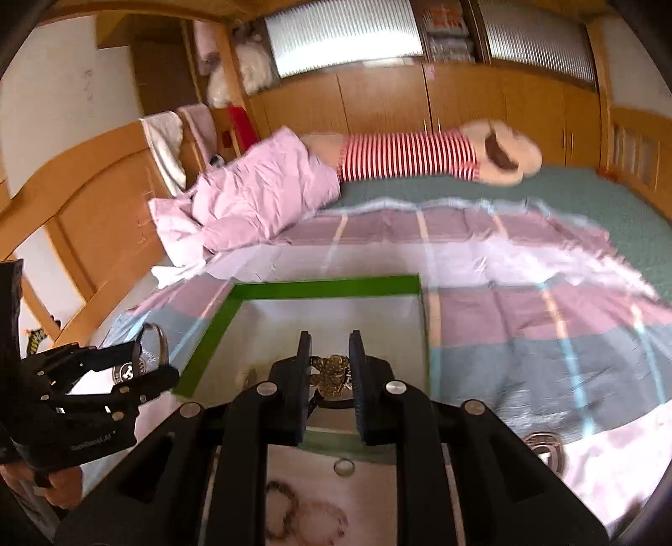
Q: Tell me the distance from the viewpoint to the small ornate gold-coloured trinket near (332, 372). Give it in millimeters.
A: 123 mm
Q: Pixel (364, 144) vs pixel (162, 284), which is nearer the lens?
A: pixel (162, 284)
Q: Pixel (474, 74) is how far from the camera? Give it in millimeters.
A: 753 mm
